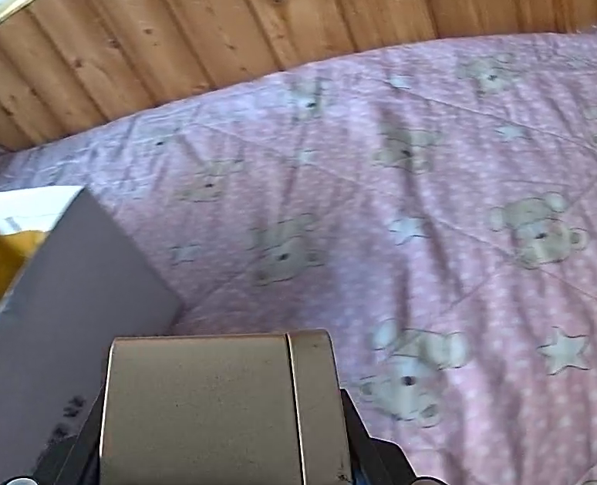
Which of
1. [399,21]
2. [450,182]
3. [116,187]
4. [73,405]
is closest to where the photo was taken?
[73,405]

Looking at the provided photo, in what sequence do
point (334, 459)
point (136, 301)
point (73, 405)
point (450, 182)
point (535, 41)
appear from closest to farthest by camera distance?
point (334, 459) < point (73, 405) < point (136, 301) < point (450, 182) < point (535, 41)

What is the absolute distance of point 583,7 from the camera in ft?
1.226

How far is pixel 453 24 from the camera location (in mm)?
435

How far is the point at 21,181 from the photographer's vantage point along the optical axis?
61.1 centimetres

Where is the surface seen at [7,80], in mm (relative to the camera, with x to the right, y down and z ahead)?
(-426, -256, 589)

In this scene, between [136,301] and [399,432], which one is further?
[136,301]

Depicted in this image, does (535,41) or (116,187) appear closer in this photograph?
(535,41)

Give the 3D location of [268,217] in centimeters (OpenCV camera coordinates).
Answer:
(-2.3, -1.9, 36.3)

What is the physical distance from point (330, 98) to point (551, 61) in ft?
0.726

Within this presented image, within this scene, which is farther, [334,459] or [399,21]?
[399,21]

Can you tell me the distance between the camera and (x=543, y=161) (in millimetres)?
306

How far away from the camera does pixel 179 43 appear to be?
0.512 meters

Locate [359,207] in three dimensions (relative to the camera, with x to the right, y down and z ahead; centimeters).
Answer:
(4.4, -2.5, 33.8)

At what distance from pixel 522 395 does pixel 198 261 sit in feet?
0.814

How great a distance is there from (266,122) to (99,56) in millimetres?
266

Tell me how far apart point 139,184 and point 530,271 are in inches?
14.81

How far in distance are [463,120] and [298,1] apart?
0.714 ft

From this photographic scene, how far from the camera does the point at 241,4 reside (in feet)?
1.523

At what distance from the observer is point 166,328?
31.7 centimetres

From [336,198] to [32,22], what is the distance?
1.559ft

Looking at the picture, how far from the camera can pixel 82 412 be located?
0.806 feet

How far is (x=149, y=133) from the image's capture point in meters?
0.537
